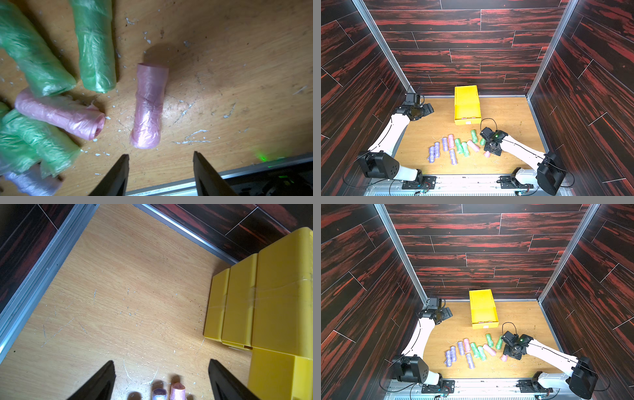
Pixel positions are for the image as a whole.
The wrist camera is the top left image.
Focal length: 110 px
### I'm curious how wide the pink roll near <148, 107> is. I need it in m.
0.03m

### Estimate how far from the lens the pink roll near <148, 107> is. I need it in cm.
13cm

